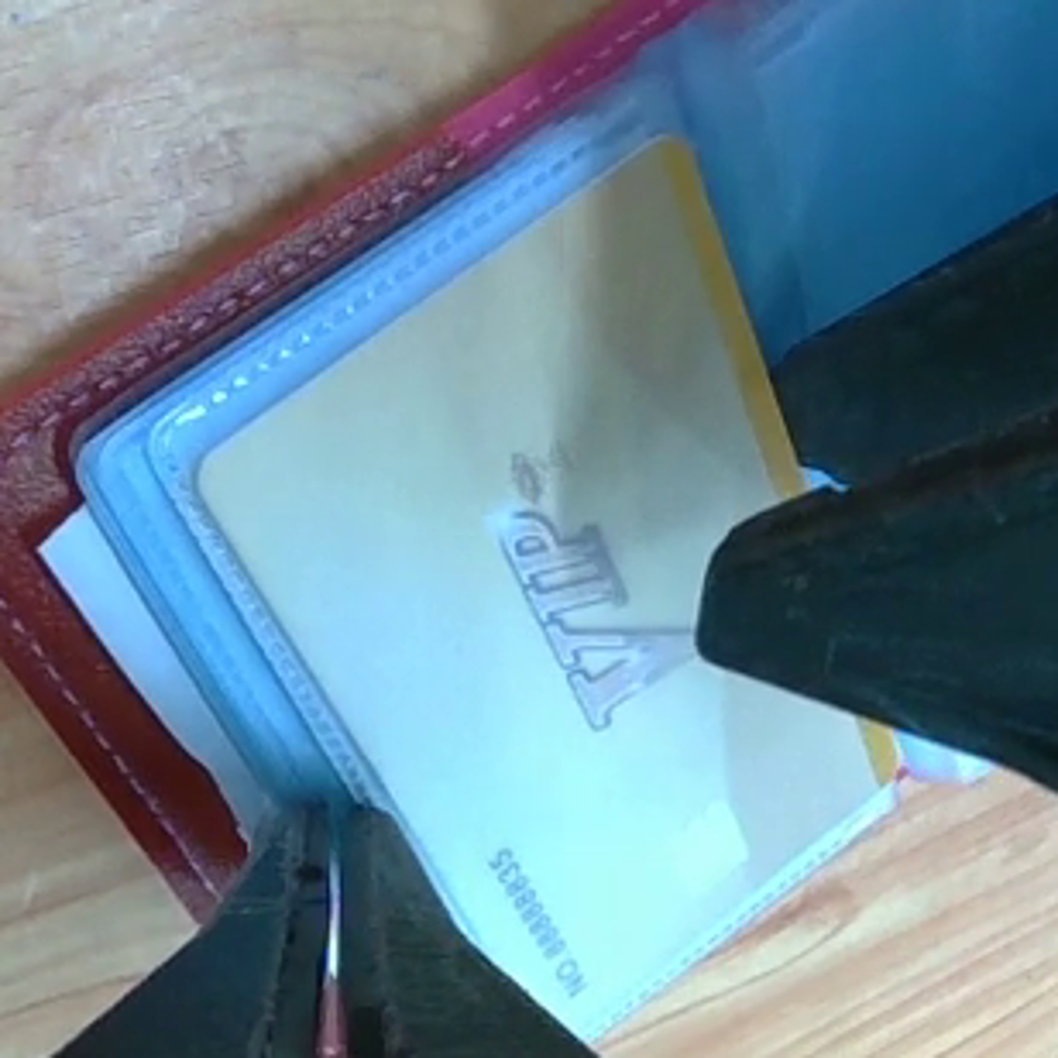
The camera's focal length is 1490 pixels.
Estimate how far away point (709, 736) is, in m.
0.16
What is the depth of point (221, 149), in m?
0.13
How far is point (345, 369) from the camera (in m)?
0.13
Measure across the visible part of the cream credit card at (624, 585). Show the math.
Physical size ≈ 5.3 cm
Endpoints: (360, 754), (795, 477)
Apparent size = √((795 - 360)² + (754 - 477)²) = 516 px
